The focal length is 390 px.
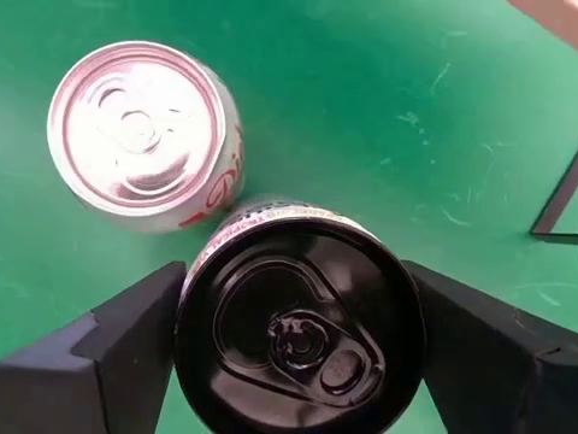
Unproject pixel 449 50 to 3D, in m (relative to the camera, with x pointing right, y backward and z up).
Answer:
(0.103, -0.256, 0.107)

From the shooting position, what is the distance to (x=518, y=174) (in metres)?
0.262

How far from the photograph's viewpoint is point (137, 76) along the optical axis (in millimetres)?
116

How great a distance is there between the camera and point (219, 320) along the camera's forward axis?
0.084m

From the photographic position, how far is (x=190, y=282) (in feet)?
0.275

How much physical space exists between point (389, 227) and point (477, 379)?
0.592 feet

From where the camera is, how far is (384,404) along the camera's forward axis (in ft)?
0.290

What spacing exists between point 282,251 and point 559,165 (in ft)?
0.839

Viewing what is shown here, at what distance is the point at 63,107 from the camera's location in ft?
0.369

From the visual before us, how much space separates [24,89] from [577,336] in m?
0.279

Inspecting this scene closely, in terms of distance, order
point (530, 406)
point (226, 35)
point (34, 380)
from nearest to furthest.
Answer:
point (34, 380) → point (530, 406) → point (226, 35)

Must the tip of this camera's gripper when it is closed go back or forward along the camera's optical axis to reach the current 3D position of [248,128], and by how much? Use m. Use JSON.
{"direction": "forward", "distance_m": 0.131}

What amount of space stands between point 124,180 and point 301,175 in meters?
0.142

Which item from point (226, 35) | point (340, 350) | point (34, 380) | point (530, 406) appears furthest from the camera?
point (226, 35)

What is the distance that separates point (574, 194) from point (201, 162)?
0.259 metres

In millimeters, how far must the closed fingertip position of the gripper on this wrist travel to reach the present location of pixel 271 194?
137

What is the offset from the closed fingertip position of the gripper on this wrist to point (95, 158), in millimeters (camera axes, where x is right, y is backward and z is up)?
(-61, -4, 36)

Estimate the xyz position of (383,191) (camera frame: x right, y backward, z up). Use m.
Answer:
(0.059, -0.251, 0.016)

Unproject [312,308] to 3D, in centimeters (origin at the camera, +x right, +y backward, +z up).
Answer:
(0.5, -8.6, -2.0)

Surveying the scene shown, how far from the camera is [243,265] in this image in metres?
0.084

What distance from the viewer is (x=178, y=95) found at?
118 millimetres

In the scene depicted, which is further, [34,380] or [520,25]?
[520,25]

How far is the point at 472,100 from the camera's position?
0.847ft

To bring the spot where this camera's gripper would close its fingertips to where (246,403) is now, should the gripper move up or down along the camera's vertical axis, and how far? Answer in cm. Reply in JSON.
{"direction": "down", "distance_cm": 2.3}

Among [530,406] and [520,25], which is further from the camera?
[520,25]

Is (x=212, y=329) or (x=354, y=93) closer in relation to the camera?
(x=212, y=329)
